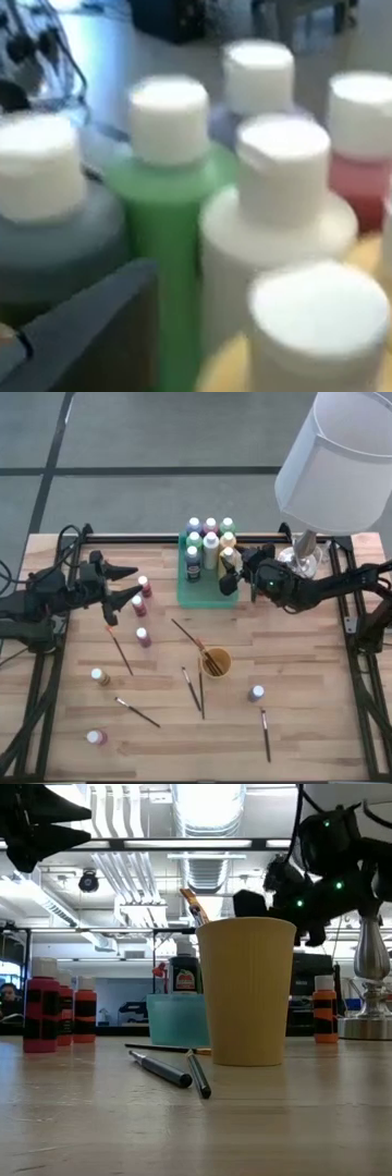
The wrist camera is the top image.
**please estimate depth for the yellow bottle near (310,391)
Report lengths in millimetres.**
104 mm.

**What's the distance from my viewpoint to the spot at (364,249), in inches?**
6.4 in.

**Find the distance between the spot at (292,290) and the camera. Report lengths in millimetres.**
112 mm.

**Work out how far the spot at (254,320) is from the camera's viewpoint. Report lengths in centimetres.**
10.8 cm.

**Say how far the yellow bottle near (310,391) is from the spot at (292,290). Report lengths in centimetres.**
1.9 cm.

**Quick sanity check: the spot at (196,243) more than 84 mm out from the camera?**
Yes.

